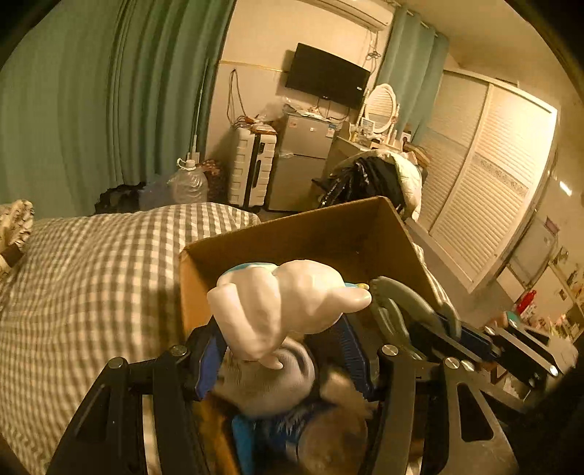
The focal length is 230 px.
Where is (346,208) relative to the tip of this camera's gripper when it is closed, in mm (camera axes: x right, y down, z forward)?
(53, -68, 47)

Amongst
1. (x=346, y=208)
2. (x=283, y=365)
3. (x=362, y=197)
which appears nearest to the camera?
(x=283, y=365)

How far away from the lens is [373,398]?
0.06 metres

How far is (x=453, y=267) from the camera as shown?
5.785 feet

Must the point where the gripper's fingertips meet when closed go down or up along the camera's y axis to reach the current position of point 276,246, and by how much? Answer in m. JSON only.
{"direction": "up", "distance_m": 0.037}

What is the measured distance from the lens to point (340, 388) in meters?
0.14

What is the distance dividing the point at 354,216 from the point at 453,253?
2.29 meters

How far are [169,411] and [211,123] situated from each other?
76.52 inches

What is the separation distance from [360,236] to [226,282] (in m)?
0.16

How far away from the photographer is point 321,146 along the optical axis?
1.57 metres

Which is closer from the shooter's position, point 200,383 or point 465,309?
point 200,383

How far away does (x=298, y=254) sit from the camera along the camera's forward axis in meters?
0.22

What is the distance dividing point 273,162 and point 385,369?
5.443 feet

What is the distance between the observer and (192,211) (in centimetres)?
32.9

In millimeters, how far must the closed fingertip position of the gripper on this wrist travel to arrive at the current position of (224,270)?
92

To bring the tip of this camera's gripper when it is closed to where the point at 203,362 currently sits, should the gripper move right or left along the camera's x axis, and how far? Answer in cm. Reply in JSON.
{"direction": "left", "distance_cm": 2.8}

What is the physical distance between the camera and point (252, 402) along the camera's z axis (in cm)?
12.3

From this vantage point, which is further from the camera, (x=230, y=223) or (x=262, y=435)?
(x=230, y=223)

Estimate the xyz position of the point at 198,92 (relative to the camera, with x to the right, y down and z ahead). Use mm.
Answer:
(-687, -1270, 1405)

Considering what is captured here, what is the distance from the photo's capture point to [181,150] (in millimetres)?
1656

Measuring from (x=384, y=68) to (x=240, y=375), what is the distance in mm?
2430

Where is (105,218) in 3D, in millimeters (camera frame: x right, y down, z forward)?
(-348, -60, 335)

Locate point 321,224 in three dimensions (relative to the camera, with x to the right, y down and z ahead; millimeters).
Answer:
(32, -21, 188)

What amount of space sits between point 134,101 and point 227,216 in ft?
5.86

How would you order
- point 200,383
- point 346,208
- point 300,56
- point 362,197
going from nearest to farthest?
point 200,383
point 346,208
point 362,197
point 300,56

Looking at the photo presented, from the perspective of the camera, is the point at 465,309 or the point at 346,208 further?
the point at 465,309

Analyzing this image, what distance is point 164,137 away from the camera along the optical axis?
4.942 ft
